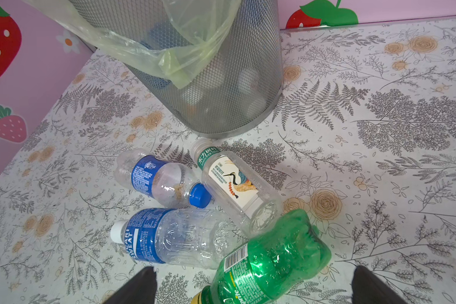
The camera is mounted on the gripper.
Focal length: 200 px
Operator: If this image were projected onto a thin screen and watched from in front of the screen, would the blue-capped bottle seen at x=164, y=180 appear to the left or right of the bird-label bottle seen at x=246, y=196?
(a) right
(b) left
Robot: (b)
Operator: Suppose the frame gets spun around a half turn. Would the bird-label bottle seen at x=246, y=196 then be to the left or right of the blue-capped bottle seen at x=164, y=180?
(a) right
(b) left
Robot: (b)
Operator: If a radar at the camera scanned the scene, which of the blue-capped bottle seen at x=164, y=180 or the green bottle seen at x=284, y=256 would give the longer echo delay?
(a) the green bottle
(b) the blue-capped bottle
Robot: (b)
